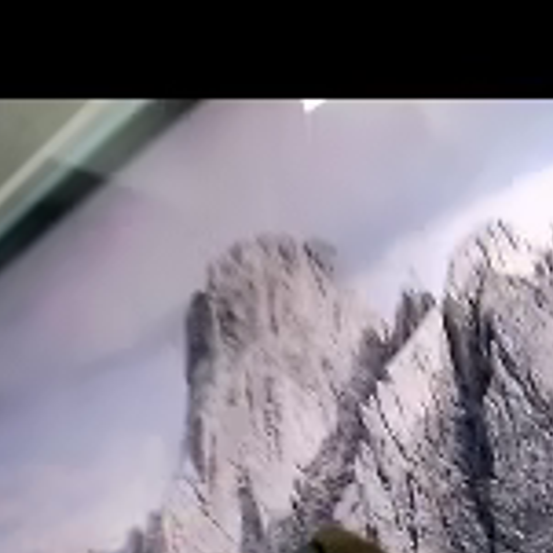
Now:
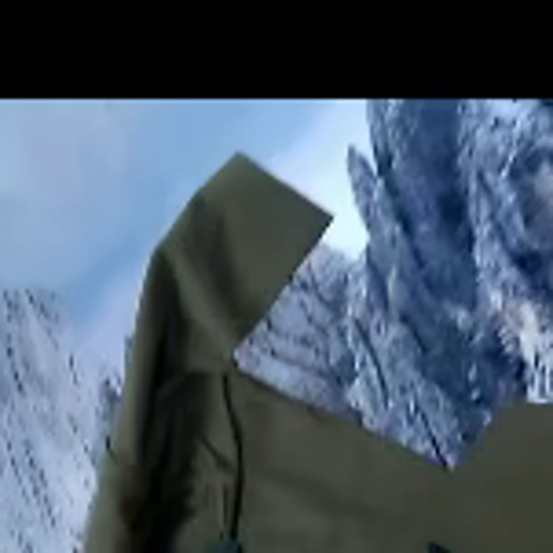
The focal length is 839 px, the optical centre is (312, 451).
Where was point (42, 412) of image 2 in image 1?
[292, 352]
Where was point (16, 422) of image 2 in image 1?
[261, 360]
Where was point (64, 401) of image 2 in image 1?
[319, 343]
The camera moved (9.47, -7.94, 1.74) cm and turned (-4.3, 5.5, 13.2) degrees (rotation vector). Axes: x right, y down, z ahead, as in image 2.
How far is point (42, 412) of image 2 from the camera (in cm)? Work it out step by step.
Same point in image 1: (292, 352)
Lens distortion: small
Without the rotation = (292, 352) rotated by (4.3, -5.5, -13.2) degrees = (181, 304)
Parallax in x = 181 - 42 = 139 px
Pixels from centre = 181 - 312 = -131 px
Depth = (focal length * move right - pixels from centre * move ahead) / parallax = (839 * 9.47 - (-131) * 1.74) / 139 = (7945.33 - (-227.94)) / 139 = 8173.27 / 139 = 58.8 cm
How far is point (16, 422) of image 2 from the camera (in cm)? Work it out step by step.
Same point in image 1: (261, 360)
Lens distortion: small
Without the rotation = (261, 360) rotated by (4.3, -5.5, -13.2) degrees = (152, 319)
Parallax in x = 152 - 16 = 136 px
Pixels from centre = 152 - 312 = -160 px
Depth = (focal length * move right - pixels from centre * move ahead) / parallax = (839 * 9.47 - (-160) * 1.74) / 136 = (7945.33 - (-278.4)) / 136 = 8223.73 / 136 = 60.5 cm
